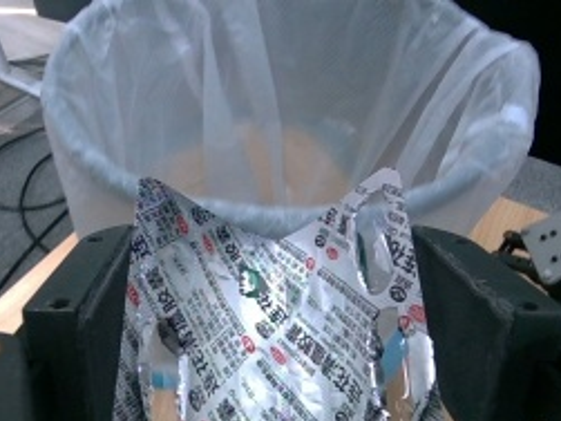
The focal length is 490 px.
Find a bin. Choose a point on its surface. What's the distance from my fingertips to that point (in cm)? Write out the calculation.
Where the fingertips would meet: pixel (284, 277), depth ~ 11.2 cm
Bin: pixel (246, 99), depth ~ 36.7 cm
Ahead = object depth - fingertip depth = 36.7 - 11.2 = 25.5 cm
Right of the fingertips ~ -0.6 cm
Down from the fingertips ~ -13.0 cm
Distance = sqrt(ahead**2 + right**2 + down**2) = sqrt(25.5**2 + (-0.6)**2 + (-13.0)**2) = 28.6 cm
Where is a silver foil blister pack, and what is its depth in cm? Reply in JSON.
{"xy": [276, 379], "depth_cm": 9.6}
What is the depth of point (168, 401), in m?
0.094
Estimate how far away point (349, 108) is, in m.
0.357
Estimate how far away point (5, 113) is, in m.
1.736
